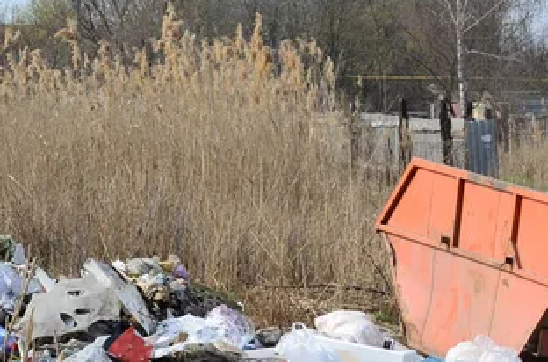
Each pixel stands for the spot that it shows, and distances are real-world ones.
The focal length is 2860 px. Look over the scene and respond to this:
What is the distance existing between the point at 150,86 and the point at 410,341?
302 inches

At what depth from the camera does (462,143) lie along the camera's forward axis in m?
40.8

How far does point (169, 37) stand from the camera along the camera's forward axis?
29774 mm

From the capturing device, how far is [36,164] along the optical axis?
25.1 metres

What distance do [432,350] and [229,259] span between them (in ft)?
12.0

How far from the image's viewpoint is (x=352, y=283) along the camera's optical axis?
24.2 m

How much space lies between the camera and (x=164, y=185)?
82.8 ft

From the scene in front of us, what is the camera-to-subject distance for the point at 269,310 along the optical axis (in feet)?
70.8

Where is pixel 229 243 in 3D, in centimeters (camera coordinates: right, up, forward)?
(-38, -52, 2401)

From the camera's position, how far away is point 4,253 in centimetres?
2161

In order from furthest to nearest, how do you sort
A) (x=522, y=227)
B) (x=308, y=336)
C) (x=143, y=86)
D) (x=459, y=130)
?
(x=459, y=130)
(x=143, y=86)
(x=522, y=227)
(x=308, y=336)

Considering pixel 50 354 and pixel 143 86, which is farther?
pixel 143 86

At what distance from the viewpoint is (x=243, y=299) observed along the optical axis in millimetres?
22701

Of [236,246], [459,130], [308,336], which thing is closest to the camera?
[308,336]

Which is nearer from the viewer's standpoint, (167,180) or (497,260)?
(497,260)

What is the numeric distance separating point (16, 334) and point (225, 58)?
12.9 meters

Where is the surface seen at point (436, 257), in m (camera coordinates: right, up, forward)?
(1.18, -0.56, 20.80)

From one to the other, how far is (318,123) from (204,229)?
317 cm

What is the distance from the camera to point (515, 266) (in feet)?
61.2

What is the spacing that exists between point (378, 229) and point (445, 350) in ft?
6.03

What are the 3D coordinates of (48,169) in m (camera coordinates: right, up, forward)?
(-2.00, 0.10, 25.42)

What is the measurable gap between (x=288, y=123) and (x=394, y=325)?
4893 millimetres

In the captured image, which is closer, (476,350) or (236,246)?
(476,350)
